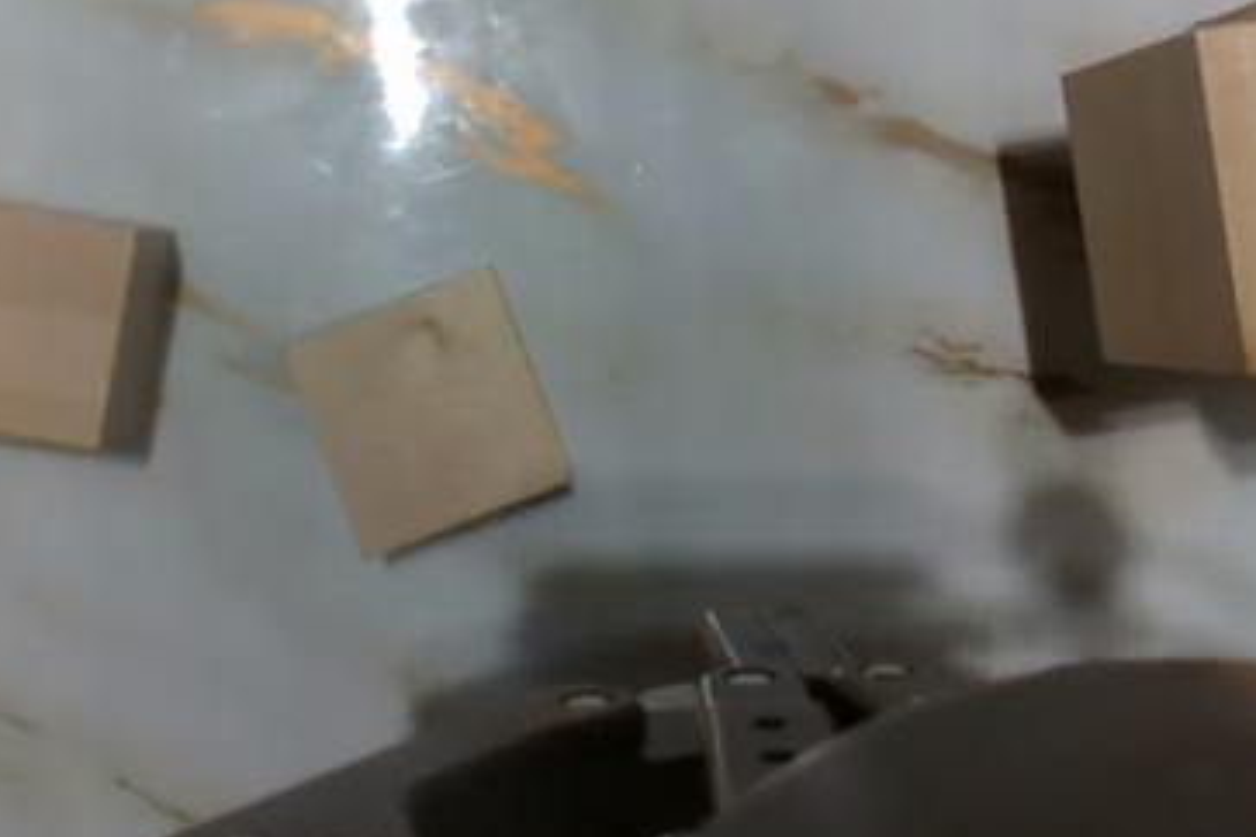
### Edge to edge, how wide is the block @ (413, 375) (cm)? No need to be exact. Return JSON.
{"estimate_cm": 5}

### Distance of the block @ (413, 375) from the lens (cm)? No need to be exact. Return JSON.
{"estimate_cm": 33}

